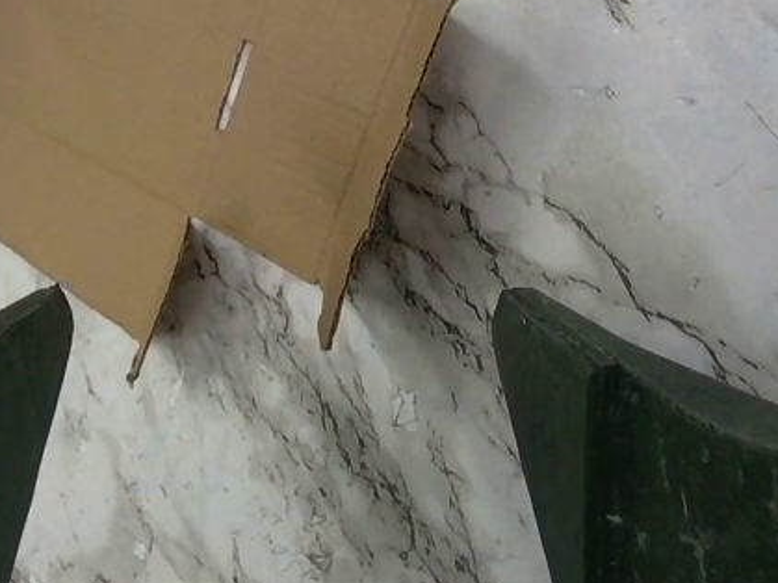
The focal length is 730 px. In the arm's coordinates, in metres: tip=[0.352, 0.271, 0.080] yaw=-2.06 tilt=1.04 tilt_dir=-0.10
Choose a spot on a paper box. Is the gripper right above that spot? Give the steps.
Paper box: pixel (138, 69)
Going straight down, the gripper lands at: (408, 285)
Gap right in the picture ≈ -0.103 m
Gap up in the picture ≈ 0.073 m
Picture right, in the arm's axes = (cos(yaw), sin(yaw)) = (cos(-2.06), sin(-2.06)) = (-0.470, -0.883)
Picture up, in the arm's axes = (-sin(yaw), cos(yaw)) = (0.883, -0.470)
Move = gap right × picture right + gap up × picture up = -0.103 × (-0.470, -0.883) + 0.073 × (0.883, -0.470) = (0.113, 0.057) m
New position = tip + move = (0.352, 0.271) + (0.113, 0.057) = (0.465, 0.328) m
Length of the move = √(0.113² + 0.057²) = 0.127 m
Lined up (within 0.02 m)? 0.127 ≥ 0.02, so no
